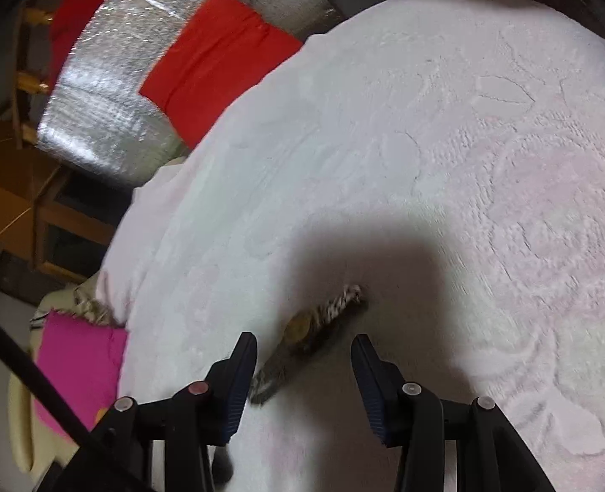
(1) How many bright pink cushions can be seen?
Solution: There is one bright pink cushion.
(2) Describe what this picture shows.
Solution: A black two-fingered gripper is held over a small brownish, mottled object on a pale patterned bedspread, with a red cushion, a shiny silver sheet and a bright pink cushion in the background.
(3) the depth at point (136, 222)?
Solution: The camera's distance to point (136, 222) comes out to 51.5 cm.
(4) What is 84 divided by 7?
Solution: 12
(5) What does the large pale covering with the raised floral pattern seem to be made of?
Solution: Woven fabric
